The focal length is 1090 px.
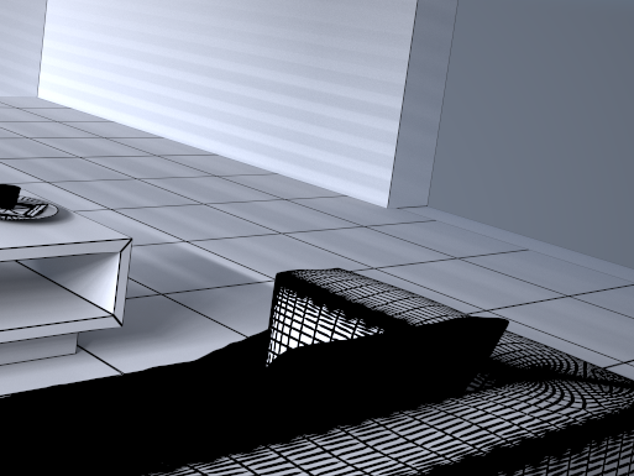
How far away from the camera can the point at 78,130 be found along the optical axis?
7563mm

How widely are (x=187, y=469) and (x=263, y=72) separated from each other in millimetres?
5677

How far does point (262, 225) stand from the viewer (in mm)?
5485

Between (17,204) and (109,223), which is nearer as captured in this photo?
(17,204)

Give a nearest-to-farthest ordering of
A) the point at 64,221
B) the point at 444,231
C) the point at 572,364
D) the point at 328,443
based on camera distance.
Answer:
1. the point at 328,443
2. the point at 572,364
3. the point at 64,221
4. the point at 444,231

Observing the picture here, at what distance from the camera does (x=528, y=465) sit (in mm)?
1786

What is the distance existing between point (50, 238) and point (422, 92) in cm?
357

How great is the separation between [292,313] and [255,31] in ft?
15.7

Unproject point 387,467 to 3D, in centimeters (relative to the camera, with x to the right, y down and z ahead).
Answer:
(10, 33, 163)

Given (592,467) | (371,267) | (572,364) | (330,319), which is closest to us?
(592,467)

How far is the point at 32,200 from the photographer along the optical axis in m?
3.48

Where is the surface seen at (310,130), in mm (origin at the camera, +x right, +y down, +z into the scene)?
(-37, -666, 6760)

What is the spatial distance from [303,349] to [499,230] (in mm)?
4623

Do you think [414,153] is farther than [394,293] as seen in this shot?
Yes

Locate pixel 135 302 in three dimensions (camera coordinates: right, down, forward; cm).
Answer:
(-66, 23, 397)

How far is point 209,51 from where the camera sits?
7.37 m

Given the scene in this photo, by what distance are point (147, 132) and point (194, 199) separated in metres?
2.19

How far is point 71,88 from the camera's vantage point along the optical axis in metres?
8.59

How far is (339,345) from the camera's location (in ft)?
5.94

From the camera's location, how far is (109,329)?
3.65 m

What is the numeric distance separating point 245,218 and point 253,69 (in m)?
1.79

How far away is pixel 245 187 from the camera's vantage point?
6393 millimetres

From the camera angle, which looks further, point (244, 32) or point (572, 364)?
point (244, 32)
